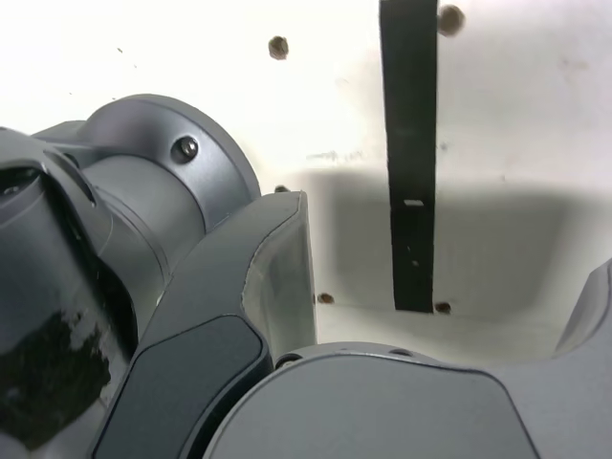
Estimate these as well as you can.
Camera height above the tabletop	15.4cm
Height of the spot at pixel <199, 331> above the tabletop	11.4cm
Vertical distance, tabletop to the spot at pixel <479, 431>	12.3cm
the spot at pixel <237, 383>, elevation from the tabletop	12.2cm
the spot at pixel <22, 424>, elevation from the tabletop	12.4cm
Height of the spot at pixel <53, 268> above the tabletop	9.5cm
